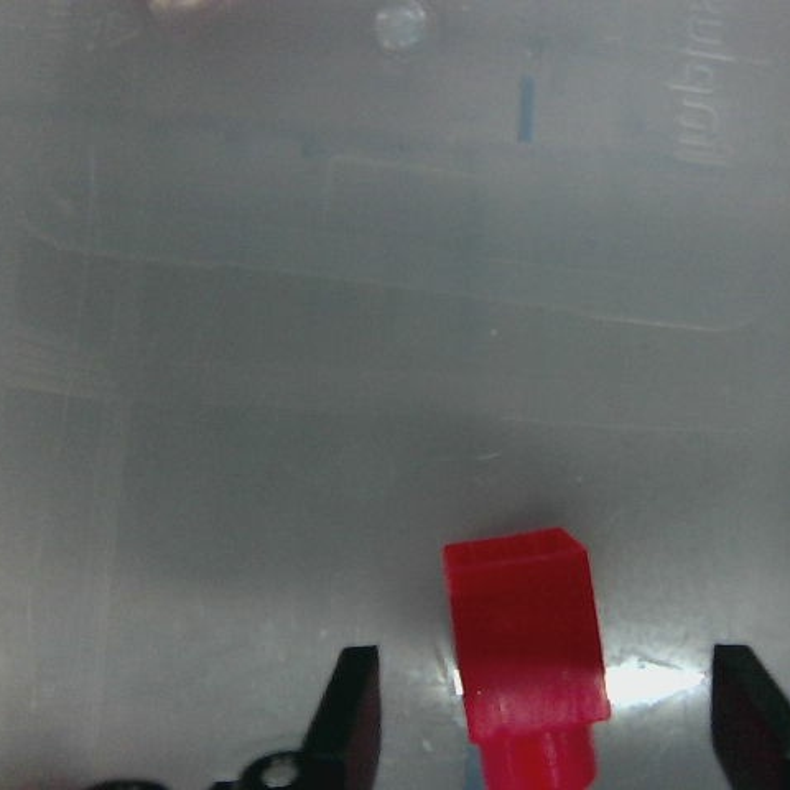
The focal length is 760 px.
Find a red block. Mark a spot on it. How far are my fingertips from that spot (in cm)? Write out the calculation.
Where the fingertips would meet: pixel (552, 671), depth ≈ 16.0 cm
Red block: pixel (519, 588), depth ≈ 15.9 cm
Ahead = object depth − fingertip depth = 15.9 − 16.0 = -0.1 cm
Right of the fingertips ≈ -0.7 cm
Down from the fingertips ≈ -1.8 cm
Total distance = √(ahead² + right² + down²) = √((-0.1)² + (-0.7)² + (-1.8)²) = 1.9 cm
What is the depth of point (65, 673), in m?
0.185
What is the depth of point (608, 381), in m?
0.201
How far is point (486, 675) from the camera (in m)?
0.157
